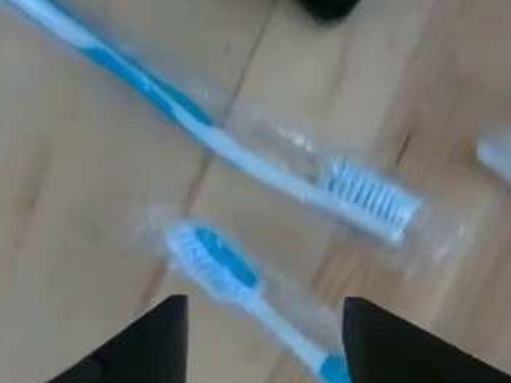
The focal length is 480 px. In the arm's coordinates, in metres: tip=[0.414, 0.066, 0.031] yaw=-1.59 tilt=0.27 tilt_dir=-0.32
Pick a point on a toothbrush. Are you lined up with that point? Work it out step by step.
Toothbrush: pixel (207, 259)
Going straight down, the gripper lands at: (246, 284)
Error right in the image ≈ -0.012 m
Error up in the image ≈ 0.008 m
Image right, in the arm's axes = (cos(yaw), sin(yaw)) = (cos(-1.59), sin(-1.59)) = (-0.019, -1.000)
Image up, in the arm's axes = (-sin(yaw), cos(yaw)) = (1.000, -0.019)
Move = error right · image right + error up · image up = -0.012 · (-0.019, -1.000) + 0.008 · (1.000, -0.019) = (0.008, 0.012) m
New position = tip + move = (0.414, 0.066) + (0.008, 0.012) = (0.422, 0.078) m
Distance to move = √(0.008² + 0.012²) = 0.014 m
Lined up (within 0.02 m)? 0.014 < 0.02, so yes
